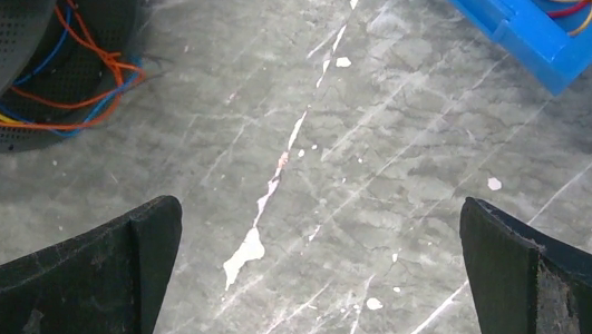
| deeper of the point at <314, 258> and the point at <114, 287> | The point at <314, 258> |
| the point at <570, 207> or the point at <238, 10> nearer camera | The point at <570, 207> |
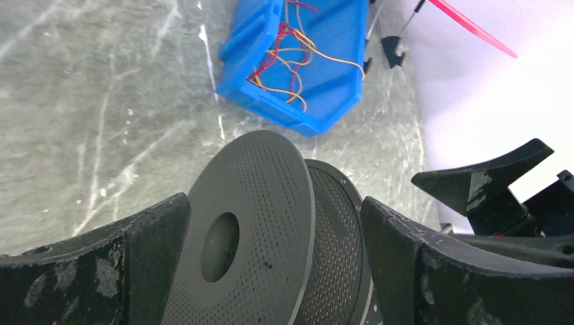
| deeper of the point at <387, 294> and the point at <89, 156> | The point at <89, 156> |
| the point at <19, 102> or the point at <181, 112> nearer camera | The point at <19, 102> |
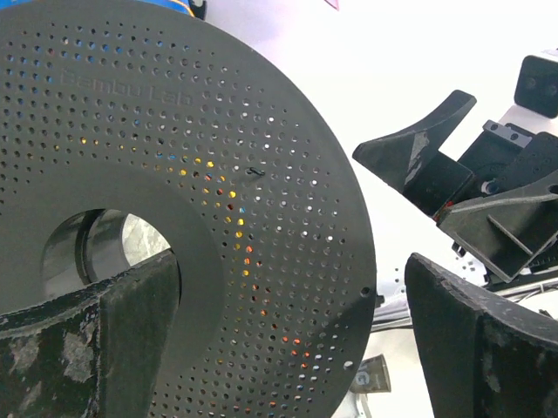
| deeper of the point at <57, 110> and the point at <309, 85> | The point at <309, 85> |
| the point at <119, 298> or the point at <190, 178> nearer camera | The point at <119, 298> |
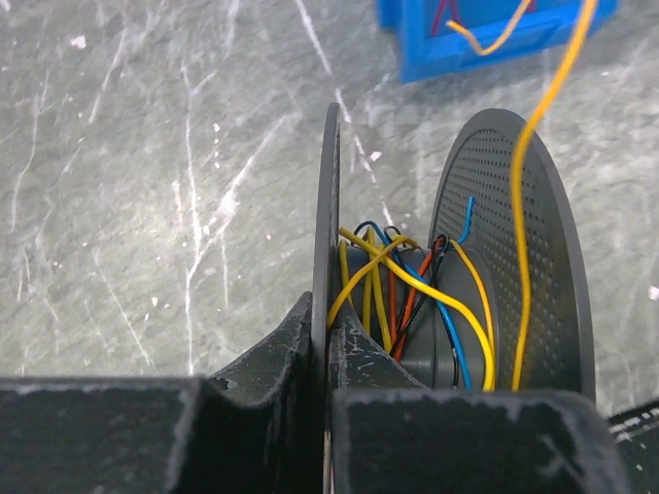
| deeper of the point at <544, 210> and the point at <57, 125> | The point at <57, 125> |
| the point at <69, 455> or the point at <295, 337> nearer camera | The point at <69, 455> |
